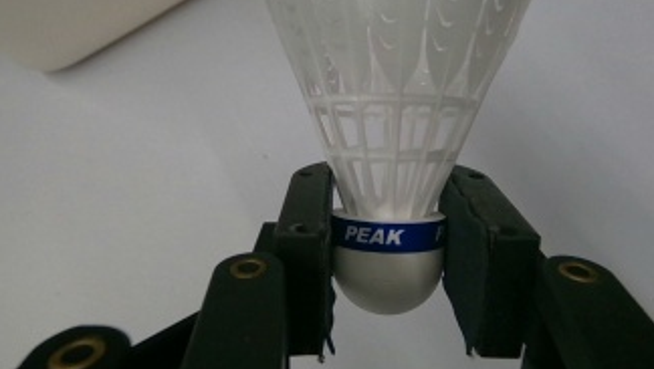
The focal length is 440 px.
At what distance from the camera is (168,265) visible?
0.224 metres

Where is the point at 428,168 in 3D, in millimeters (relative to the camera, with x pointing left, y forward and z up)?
(-20, 85, 3)

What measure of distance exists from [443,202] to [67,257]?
218mm

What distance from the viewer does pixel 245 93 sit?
0.815 feet

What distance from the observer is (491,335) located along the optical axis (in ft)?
0.250

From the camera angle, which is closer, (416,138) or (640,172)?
(416,138)

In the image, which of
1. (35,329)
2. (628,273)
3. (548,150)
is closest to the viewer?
(628,273)

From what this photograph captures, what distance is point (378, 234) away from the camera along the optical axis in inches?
3.43

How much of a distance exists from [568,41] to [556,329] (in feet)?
0.690

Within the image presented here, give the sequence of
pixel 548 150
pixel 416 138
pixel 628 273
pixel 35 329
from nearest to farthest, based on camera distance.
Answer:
pixel 416 138 < pixel 628 273 < pixel 548 150 < pixel 35 329

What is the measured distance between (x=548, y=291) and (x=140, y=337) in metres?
0.201

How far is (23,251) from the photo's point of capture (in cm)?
24.3

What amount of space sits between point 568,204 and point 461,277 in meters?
0.141

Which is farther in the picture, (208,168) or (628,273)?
(208,168)

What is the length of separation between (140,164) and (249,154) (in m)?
0.063

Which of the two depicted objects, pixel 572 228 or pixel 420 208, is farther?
pixel 572 228

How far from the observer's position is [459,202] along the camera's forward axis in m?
0.085

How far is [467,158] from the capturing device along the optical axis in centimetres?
21.2

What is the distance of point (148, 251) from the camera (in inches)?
8.98

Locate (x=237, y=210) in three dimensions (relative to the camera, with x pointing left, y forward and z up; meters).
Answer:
(0.046, 0.227, -0.013)

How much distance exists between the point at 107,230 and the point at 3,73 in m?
0.146

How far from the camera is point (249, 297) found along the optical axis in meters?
0.064

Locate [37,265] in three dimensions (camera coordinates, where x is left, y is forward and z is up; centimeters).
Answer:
(15.3, 23.8, -4.2)
